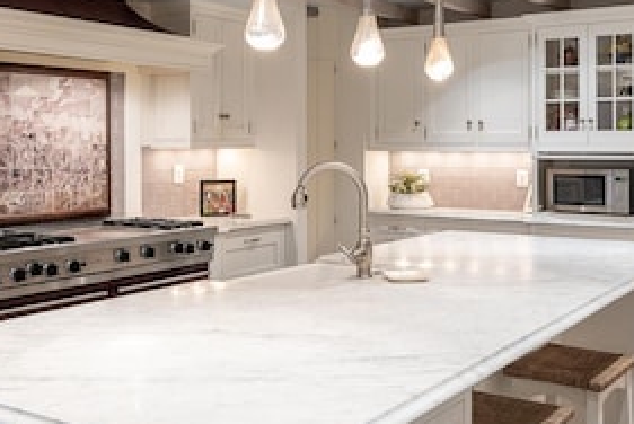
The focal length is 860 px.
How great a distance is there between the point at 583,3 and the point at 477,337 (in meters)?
4.46

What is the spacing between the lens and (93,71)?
495 cm

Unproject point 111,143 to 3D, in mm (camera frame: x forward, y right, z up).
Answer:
(5155, -1219, 413)

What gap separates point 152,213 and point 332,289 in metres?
2.84

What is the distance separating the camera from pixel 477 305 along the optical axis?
2.49 metres

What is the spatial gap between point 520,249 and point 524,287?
1.05 meters

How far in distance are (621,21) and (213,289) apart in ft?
12.1

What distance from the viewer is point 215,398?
162cm

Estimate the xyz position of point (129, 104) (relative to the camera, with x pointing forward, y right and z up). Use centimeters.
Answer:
(518, -112, 64)

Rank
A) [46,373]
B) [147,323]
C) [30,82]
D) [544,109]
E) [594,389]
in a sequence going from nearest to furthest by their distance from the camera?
[46,373] → [147,323] → [594,389] → [30,82] → [544,109]

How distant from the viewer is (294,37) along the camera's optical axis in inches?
227

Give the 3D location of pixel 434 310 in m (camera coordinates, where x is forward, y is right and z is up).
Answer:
(2.43, 0.33, -0.27)

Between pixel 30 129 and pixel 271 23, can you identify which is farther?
pixel 30 129

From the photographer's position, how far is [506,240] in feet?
13.6

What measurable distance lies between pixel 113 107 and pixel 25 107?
2.04 feet

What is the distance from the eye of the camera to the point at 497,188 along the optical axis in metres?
6.20

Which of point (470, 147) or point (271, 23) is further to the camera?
point (470, 147)

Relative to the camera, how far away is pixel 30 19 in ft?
13.1

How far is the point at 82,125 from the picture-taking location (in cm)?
495

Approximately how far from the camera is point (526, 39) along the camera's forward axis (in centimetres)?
573

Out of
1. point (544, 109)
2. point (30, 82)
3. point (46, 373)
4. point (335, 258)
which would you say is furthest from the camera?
point (544, 109)

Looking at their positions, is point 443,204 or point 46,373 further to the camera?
point 443,204

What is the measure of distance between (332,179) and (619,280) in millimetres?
3787
